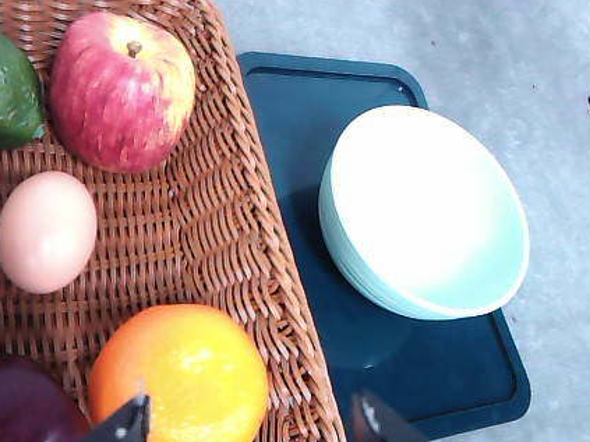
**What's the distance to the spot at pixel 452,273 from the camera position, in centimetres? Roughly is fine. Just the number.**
42

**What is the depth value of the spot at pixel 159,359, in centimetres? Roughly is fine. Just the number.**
26

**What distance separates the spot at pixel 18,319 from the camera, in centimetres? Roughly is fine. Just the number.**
29

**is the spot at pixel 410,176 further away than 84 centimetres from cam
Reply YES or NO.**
NO

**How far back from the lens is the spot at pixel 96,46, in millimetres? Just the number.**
297

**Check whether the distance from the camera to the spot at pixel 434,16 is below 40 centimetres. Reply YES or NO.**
NO

